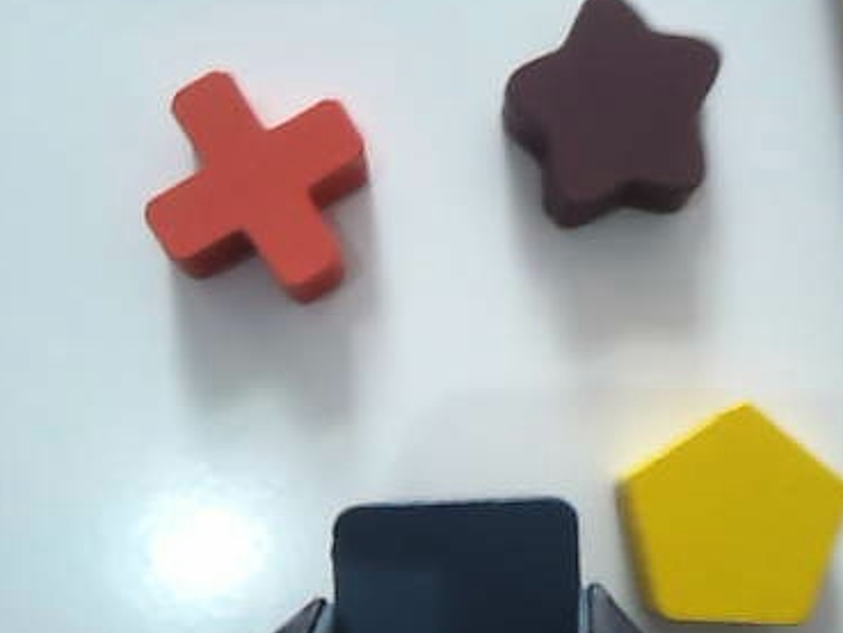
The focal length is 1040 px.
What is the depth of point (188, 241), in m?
0.153
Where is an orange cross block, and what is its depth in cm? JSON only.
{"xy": [259, 183], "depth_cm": 15.4}
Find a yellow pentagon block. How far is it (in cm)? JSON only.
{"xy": [734, 517], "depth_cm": 15.8}
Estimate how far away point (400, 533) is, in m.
0.132
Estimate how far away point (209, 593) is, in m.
0.166
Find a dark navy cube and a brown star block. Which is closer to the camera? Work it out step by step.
Dark navy cube: pixel (453, 622), depth ≈ 13.2 cm
Brown star block: pixel (615, 106), depth ≈ 15.9 cm
Comparison: 13.2 < 15.9
Closer to the camera: dark navy cube
